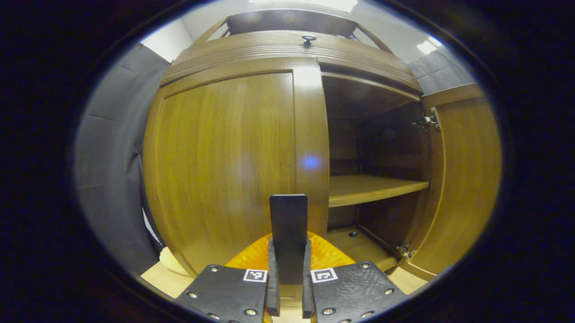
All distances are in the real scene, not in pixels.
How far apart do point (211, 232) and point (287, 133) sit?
176mm

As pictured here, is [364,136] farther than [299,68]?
Yes

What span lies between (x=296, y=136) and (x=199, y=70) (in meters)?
0.227

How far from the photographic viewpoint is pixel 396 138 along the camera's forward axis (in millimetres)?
335

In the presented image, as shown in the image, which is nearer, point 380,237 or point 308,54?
point 308,54

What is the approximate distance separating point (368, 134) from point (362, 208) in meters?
0.364

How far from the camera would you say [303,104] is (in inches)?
5.83

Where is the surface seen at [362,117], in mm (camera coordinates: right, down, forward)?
(281, -192, 460)

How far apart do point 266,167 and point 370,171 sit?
486mm

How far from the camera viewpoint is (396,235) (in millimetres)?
300

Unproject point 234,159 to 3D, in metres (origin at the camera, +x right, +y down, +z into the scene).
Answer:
(-0.058, -0.005, 0.154)

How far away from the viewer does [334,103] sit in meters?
0.346

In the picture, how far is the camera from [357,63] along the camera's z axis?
7.56 inches

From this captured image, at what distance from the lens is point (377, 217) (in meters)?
0.432

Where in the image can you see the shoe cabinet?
(288, 50)

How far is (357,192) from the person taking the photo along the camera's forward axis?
22.6cm

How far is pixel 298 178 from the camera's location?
0.487 feet

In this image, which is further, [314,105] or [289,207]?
[314,105]
